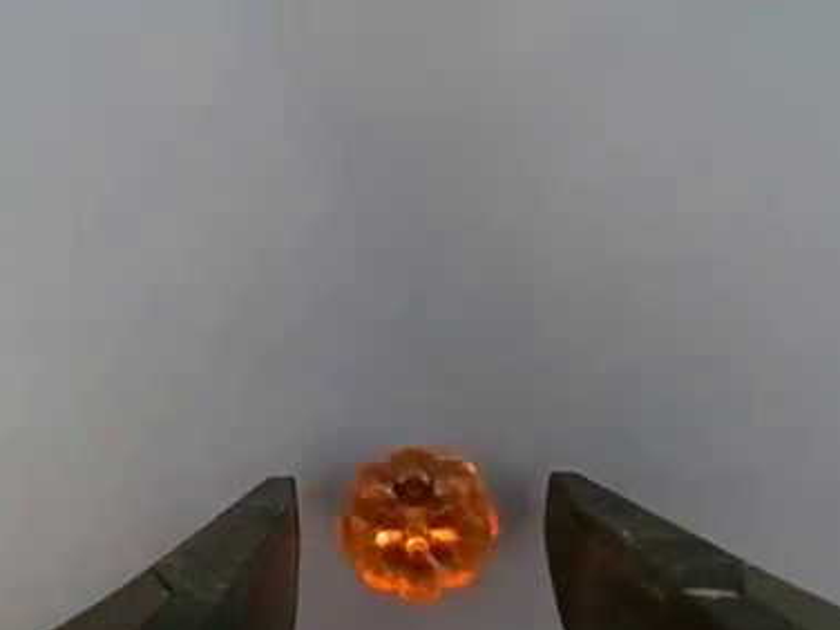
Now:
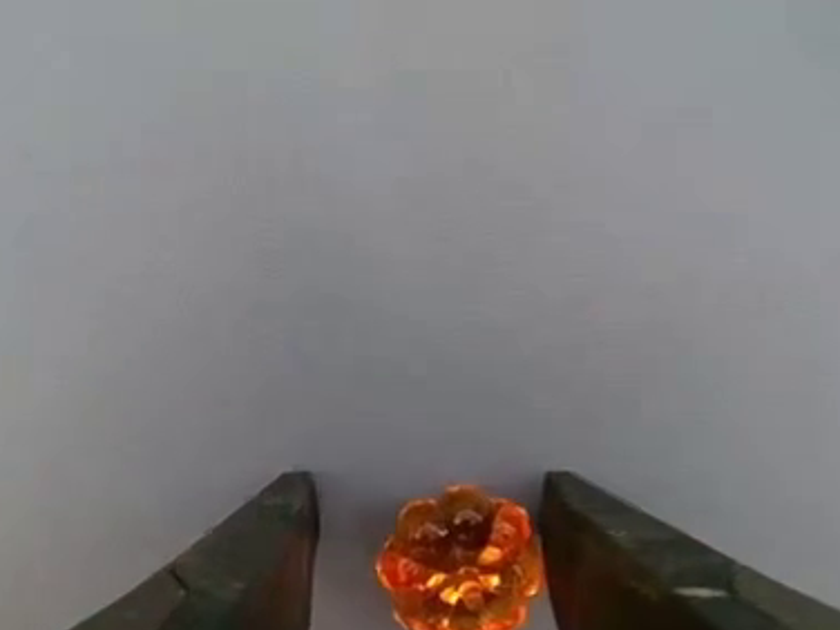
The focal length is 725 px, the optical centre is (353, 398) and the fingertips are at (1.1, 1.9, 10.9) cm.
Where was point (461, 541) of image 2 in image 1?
[410, 498]
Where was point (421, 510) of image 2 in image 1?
[369, 470]
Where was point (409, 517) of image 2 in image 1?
[359, 479]
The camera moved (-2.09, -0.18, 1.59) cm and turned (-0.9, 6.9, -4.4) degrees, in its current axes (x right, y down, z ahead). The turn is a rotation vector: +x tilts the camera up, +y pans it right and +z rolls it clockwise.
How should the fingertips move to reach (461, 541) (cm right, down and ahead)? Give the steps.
Match in image 1: (410, 498)
Lens distortion: small
With the camera's turn undone = (410, 498) rotated by (0.9, -6.9, 4.4) degrees = (315, 487)
Shift in x = 315 − 461 = -146 px
Pixels from centre = 315 − 353 = -38 px
Depth = (focal length × move right − pixels from centre × move ahead) / shift = (725 × (-2.09) − (-38) × 1.59) / (-146) = (-1515.25 − (-60.42)) / (-146) = -1454.83 / (-146) = 10.0 cm
Right of the camera = (x − centre x) × depth / focal length = (461 − 353) × 10.0 / 725 = 1.5 cm
Down from the camera = (y − centre y) × depth / focal length = (541 − 398) × 10.0 / 725 = 2.0 cm
Offset = (right, down, depth) − fingertips = (1.5, 2.0, 10.0) − (1.1, 1.9, 10.9) = (0.4, 0.1, -0.9) cm
Between the fingers? yes
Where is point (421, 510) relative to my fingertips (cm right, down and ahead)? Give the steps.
Match in image 1: (369, 470)
Lens distortion: small
With the camera's turn undone = (369, 470) rotated by (0.9, -6.9, 4.4) degrees = (276, 457)
Shift in x = 276 − 421 = -145 px
Pixels from centre = 276 − 353 = -77 px
Depth = (focal length × move right − pixels from centre × move ahead) / shift = (725 × (-2.09) − (-77) × 1.59) / (-145) = (-1515.25 − (-122.43)) / (-145) = -1392.82 / (-145) = 9.6 cm
Right of the camera = (x − centre x) × depth / focal length = (421 − 353) × 9.6 / 725 = 0.9 cm
Down from the camera = (y − centre y) × depth / focal length = (510 − 398) × 9.6 / 725 = 1.5 cm
Offset = (right, down, depth) − fingertips = (0.9, 1.5, 9.6) − (1.1, 1.9, 10.9) = (-0.2, -0.4, -1.3) cm
Between the fingers? yes
